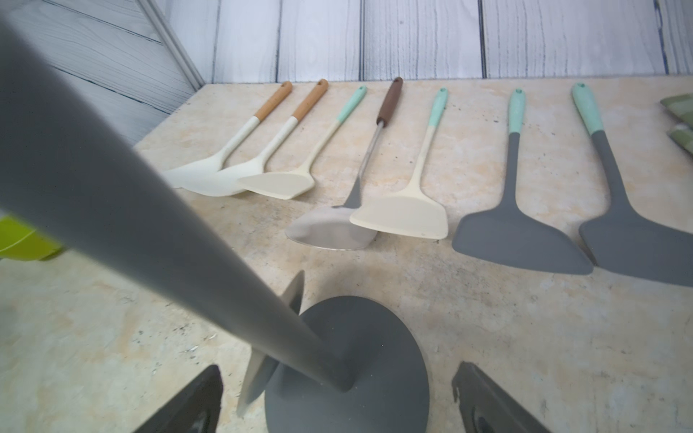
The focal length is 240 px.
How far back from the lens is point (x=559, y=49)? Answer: Roughly 35.1 cm
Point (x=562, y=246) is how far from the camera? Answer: Roughly 19.8 cm
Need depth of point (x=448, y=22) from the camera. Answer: Roughly 38.7 cm
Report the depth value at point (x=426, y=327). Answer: Roughly 21.3 cm
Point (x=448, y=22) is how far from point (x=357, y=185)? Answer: Roughly 30.5 cm
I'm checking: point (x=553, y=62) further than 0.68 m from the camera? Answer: No
